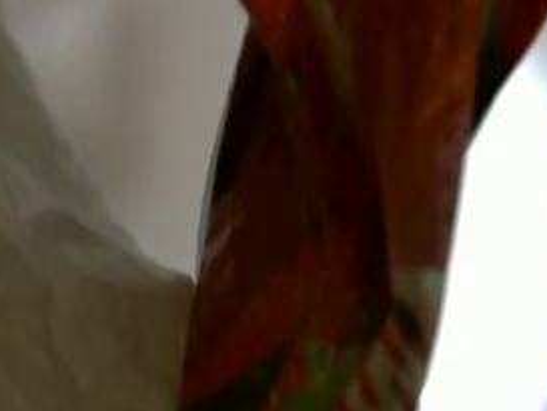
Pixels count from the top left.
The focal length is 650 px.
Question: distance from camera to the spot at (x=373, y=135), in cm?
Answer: 6.6

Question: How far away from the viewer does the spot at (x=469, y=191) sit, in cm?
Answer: 16.5

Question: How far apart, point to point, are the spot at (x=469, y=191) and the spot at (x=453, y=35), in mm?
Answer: 111

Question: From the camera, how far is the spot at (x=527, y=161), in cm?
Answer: 16.2

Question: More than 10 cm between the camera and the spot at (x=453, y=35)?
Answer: no

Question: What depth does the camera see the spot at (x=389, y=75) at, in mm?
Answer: 64

